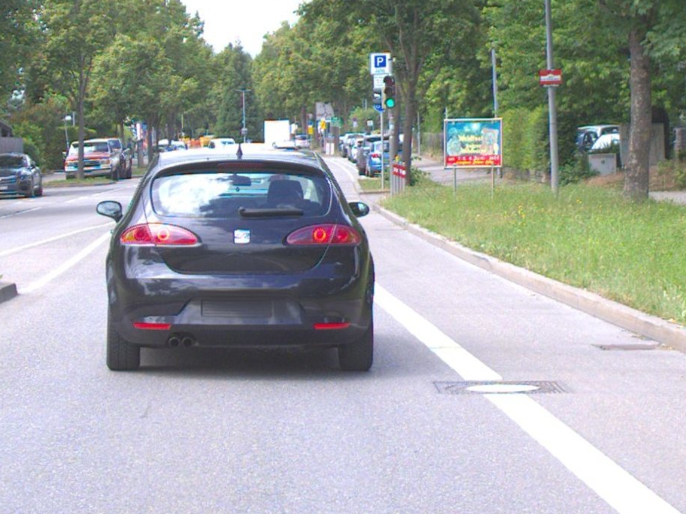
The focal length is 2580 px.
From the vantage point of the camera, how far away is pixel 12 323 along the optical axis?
2120cm

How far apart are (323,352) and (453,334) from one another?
465cm

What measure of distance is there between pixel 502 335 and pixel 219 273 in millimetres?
5111

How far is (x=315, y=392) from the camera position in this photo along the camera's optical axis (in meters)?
15.8

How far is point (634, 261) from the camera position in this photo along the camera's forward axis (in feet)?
86.4

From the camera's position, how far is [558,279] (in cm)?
2633

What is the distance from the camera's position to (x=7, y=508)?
10750 mm

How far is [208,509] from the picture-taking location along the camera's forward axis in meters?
10.8

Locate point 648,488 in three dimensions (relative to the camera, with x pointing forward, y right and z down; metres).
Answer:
(11.54, 1.36, 1.02)

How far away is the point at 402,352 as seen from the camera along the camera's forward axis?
60.9ft

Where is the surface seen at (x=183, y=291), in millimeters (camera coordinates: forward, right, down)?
(15512, -963, 210)

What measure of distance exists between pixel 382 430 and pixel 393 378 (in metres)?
2.48

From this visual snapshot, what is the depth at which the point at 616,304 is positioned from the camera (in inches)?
886

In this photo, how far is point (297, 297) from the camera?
1552cm

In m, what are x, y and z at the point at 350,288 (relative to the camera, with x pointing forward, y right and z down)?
(15.58, 0.04, 0.19)
